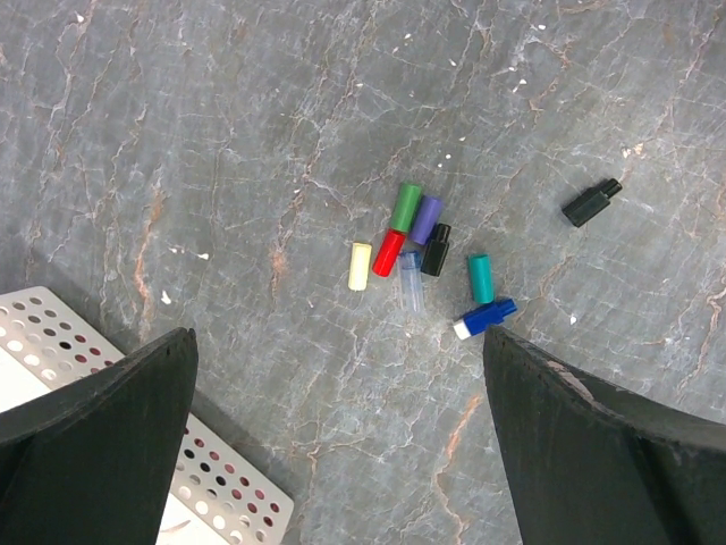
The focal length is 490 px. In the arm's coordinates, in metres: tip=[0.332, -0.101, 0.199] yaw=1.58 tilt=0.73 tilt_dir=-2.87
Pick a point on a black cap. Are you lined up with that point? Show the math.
Black cap: at (435, 250)
Spot straight below the gripper: (403, 254)
Gap right in the picture ≈ 0.021 m
Gap up in the picture ≈ 0.003 m
Picture right, in the arm's axes = (cos(yaw), sin(yaw)) = (cos(1.58), sin(1.58)) = (-0.009, 1.000)
Picture up, in the arm's axes = (-sin(yaw), cos(yaw)) = (-1.000, -0.009)
Move = gap right × picture right + gap up × picture up = 0.021 × (-0.009, 1.000) + 0.003 × (-1.000, -0.009) = (-0.003, 0.021) m
New position = tip + move = (0.332, -0.101) + (-0.003, 0.021) = (0.329, -0.080) m
Length of the move = √((-0.003)² + 0.021²) = 0.021 m
Lined up (within 0.02 m)? 0.021 ≥ 0.02, so no
